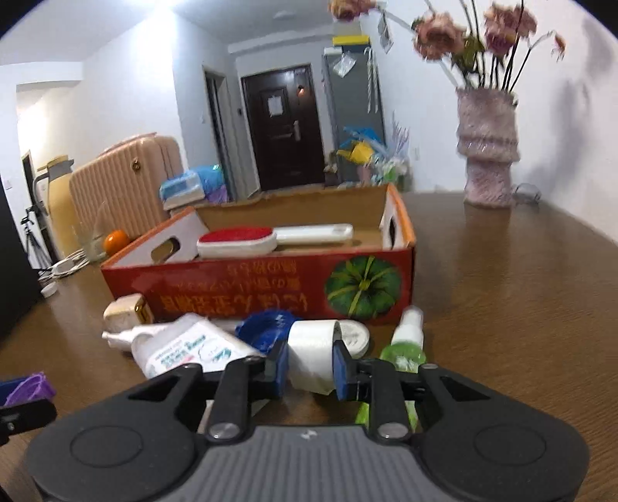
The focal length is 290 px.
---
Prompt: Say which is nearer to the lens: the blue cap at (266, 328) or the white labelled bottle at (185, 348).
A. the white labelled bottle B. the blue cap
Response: A

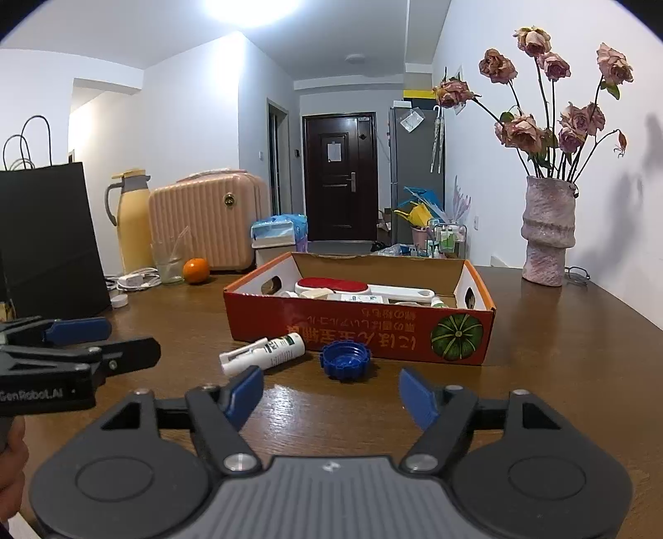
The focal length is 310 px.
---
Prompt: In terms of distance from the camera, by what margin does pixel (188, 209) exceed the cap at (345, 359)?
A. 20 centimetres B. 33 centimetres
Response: B

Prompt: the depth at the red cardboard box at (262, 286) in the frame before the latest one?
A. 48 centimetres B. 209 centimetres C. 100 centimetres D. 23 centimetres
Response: D

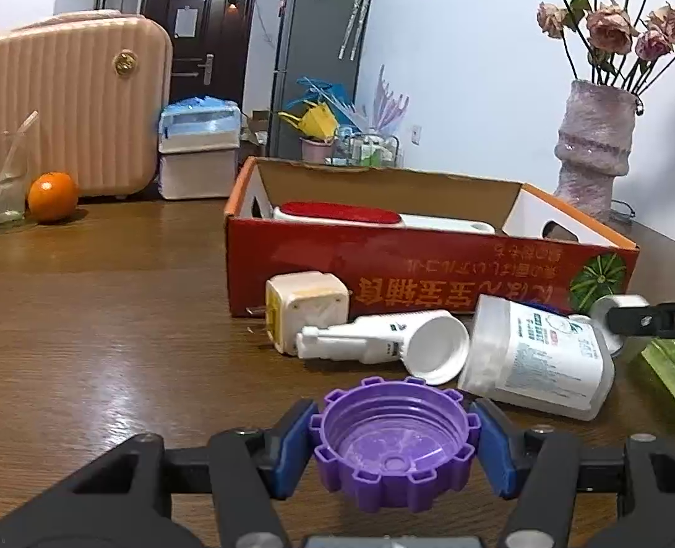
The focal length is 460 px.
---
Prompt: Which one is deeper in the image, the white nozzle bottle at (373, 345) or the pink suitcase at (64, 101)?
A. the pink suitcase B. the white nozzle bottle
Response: A

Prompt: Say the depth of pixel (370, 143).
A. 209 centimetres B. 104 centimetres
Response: A

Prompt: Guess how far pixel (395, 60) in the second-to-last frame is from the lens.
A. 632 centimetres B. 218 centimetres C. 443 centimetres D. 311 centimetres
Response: D

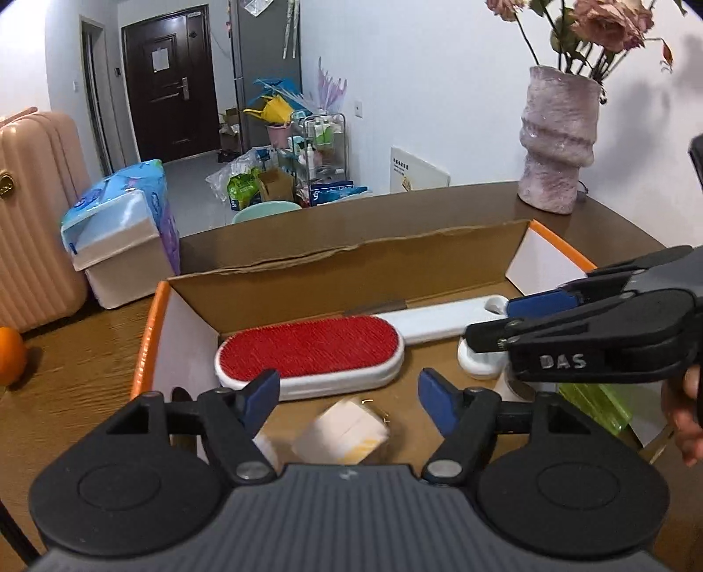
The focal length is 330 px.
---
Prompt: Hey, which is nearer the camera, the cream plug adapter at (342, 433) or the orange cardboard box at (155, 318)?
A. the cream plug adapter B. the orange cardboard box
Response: A

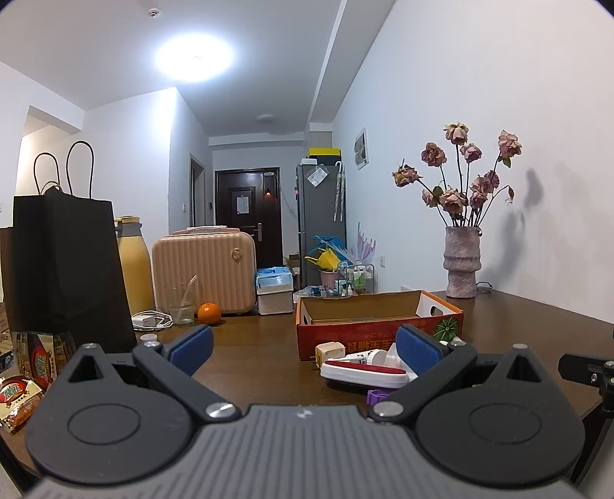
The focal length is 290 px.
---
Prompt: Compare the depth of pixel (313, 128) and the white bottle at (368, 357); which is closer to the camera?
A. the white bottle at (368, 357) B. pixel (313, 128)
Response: A

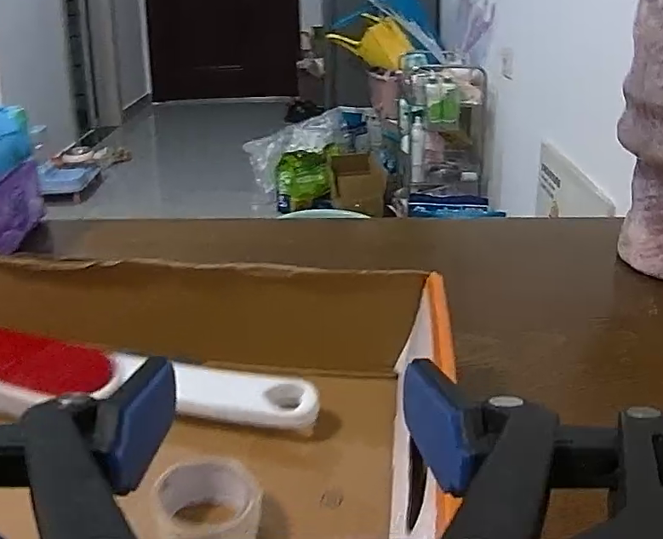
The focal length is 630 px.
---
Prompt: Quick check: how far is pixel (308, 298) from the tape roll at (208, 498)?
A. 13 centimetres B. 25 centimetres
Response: A

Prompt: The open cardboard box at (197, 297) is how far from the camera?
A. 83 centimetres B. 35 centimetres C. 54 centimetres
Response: B

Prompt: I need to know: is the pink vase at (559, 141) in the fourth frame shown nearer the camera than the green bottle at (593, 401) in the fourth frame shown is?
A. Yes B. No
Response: B

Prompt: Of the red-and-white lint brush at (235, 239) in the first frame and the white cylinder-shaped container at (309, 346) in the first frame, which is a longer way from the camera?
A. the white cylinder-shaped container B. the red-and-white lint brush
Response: B

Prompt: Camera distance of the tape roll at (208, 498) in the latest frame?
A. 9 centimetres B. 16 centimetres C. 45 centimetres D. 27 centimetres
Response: D

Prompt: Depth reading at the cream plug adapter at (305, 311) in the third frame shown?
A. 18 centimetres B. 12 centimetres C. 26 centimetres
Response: C

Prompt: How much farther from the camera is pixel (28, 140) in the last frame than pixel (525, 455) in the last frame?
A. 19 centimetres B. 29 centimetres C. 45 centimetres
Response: C

